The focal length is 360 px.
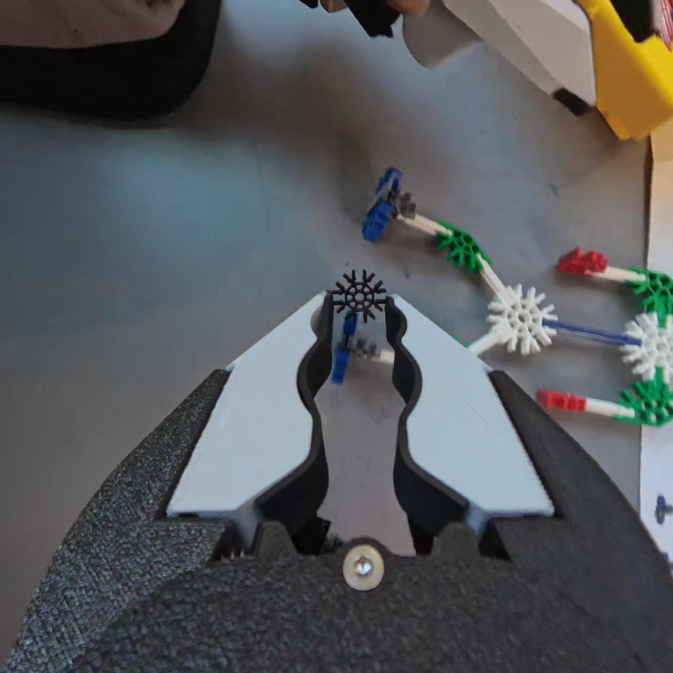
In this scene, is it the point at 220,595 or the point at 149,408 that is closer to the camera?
the point at 220,595

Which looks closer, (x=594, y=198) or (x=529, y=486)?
(x=529, y=486)

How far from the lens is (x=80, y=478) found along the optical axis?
20.7 cm

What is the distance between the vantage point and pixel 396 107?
0.705ft

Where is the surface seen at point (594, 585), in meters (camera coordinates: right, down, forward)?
(0.038, 0.037, 0.051)

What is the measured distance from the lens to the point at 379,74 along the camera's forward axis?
0.711 feet

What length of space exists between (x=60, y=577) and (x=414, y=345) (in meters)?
0.086

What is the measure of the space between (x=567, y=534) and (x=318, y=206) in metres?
0.196

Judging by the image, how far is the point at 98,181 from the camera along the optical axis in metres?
0.218

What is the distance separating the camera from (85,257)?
0.708 feet

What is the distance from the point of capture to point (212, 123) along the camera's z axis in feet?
0.717

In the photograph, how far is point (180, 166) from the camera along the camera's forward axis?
21.7 centimetres

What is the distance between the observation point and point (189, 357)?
8.25 inches

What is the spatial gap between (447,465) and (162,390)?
18.3cm

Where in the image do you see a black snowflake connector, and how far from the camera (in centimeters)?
(359, 295), 15.2 centimeters

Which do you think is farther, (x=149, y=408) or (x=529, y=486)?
(x=149, y=408)

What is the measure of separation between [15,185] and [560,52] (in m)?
0.276

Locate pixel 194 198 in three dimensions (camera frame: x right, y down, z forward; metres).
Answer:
(-0.081, -0.080, 0.216)
